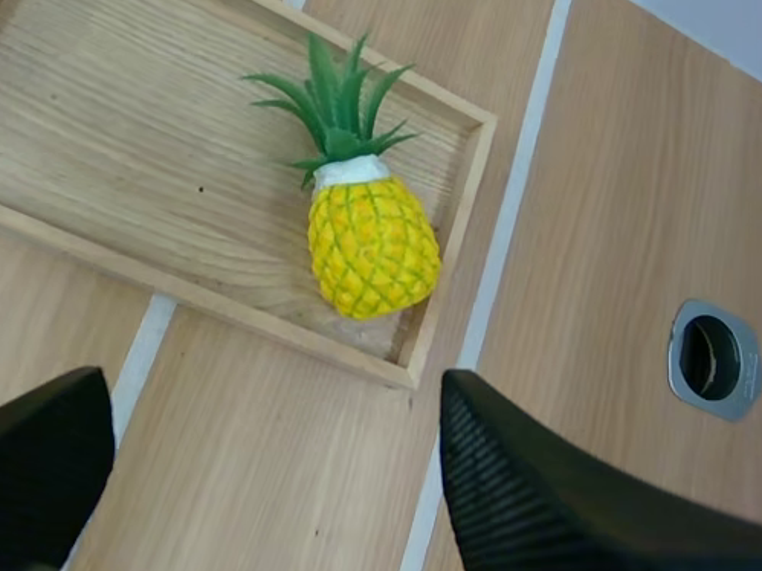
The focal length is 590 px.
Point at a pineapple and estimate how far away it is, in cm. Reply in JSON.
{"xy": [371, 235], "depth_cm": 25.6}
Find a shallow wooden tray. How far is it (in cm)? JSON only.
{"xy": [72, 110], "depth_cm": 27.7}
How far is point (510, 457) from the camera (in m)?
0.08
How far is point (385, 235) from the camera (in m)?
0.26
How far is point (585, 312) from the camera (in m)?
0.36
